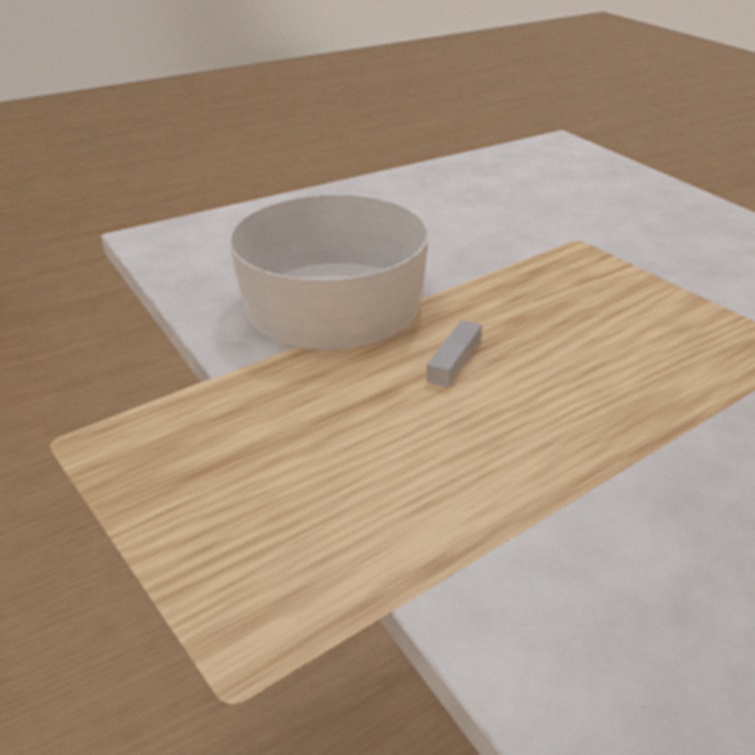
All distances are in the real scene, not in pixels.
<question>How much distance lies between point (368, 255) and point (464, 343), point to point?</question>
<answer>around 235 mm</answer>
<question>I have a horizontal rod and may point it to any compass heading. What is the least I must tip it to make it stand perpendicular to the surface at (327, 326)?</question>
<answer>around 7°</answer>
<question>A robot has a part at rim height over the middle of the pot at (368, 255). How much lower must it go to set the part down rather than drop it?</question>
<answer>around 85 mm</answer>
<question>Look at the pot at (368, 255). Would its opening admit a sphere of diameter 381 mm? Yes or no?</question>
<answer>no</answer>
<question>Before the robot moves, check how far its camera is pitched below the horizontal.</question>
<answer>around 35°</answer>
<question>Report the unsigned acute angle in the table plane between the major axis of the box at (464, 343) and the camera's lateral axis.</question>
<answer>around 64°</answer>
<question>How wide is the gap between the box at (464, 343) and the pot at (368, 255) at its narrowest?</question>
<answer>around 56 mm</answer>
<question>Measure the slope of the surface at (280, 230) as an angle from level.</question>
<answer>around 85°</answer>
